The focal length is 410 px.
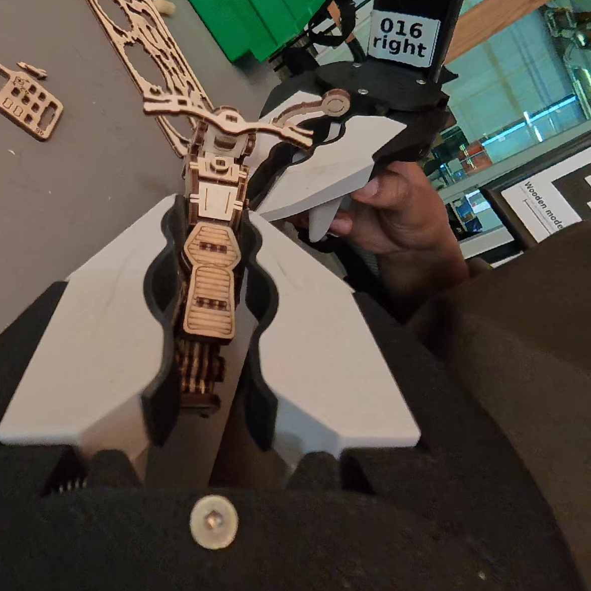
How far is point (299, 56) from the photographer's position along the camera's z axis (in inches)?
76.97

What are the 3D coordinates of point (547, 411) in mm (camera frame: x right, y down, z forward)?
(109, 49, 220)

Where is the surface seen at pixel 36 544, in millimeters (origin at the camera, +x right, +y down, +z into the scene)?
(-31, 29, 47)

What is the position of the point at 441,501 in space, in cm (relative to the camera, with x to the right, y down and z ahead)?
(1.8, 2.7, 6.5)

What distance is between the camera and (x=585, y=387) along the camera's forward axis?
0.223 metres

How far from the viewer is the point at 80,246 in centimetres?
14.9

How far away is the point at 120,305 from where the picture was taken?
0.274ft

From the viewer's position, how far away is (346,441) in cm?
6.9

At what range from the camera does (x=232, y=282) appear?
123 millimetres

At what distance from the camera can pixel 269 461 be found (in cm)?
20.1

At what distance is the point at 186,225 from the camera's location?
0.424ft

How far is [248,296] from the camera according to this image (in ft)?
0.366
